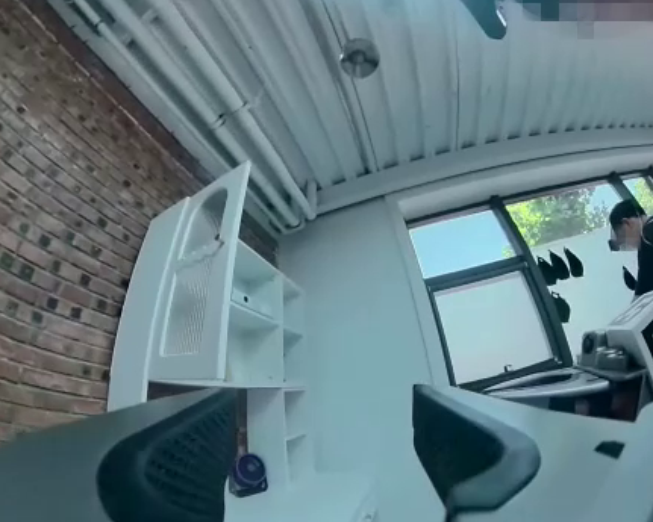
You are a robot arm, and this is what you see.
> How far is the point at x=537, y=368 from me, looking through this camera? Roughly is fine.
1.2 m
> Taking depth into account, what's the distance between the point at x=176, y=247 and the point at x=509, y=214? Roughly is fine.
2.6 m
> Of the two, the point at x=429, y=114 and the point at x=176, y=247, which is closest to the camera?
the point at x=176, y=247
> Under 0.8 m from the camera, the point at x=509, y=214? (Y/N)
N
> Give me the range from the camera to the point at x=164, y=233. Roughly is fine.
0.8 m
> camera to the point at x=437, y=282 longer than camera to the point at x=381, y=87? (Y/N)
Y
